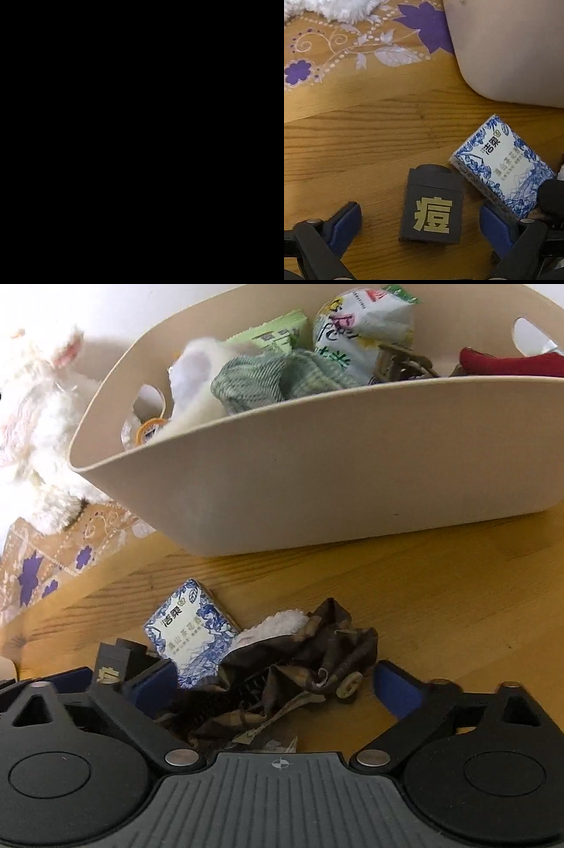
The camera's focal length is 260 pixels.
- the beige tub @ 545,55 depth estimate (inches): 5.6
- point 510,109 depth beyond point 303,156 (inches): 1.6
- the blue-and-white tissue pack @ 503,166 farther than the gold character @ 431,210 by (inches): 1.1
